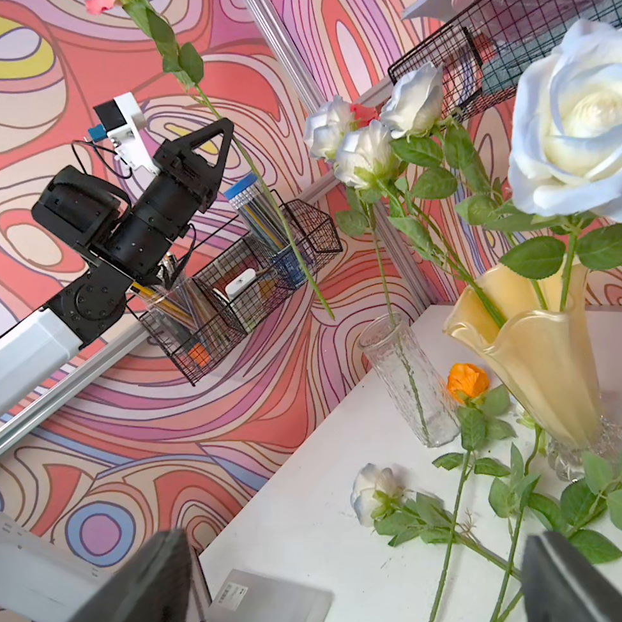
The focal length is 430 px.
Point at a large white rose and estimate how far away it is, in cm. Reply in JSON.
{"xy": [604, 100], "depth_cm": 19.0}
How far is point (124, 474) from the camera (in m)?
0.779
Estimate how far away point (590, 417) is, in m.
0.455
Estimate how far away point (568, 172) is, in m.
0.201
